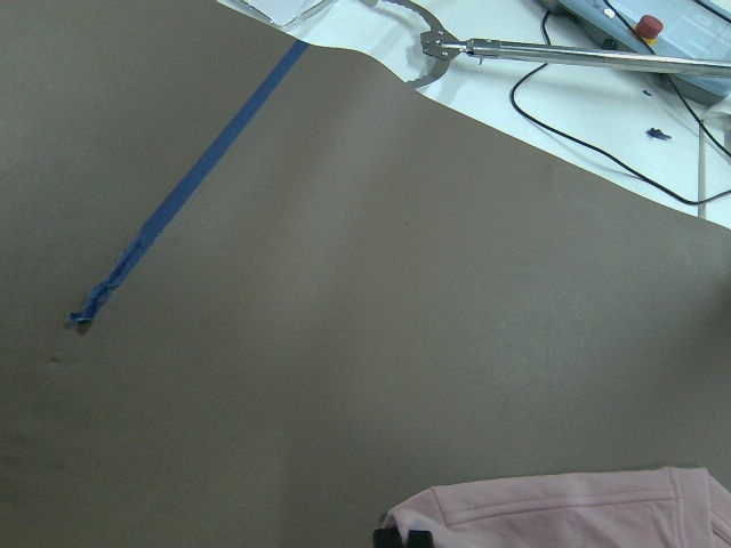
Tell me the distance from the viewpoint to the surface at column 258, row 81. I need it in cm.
35.6 centimeters
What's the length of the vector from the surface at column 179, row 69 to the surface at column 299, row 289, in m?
0.177 meters
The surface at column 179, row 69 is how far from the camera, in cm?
34.6 centimeters
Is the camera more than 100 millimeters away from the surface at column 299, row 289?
Yep
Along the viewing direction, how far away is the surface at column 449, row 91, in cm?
56.7 centimeters
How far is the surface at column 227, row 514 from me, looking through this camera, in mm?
221 millimeters
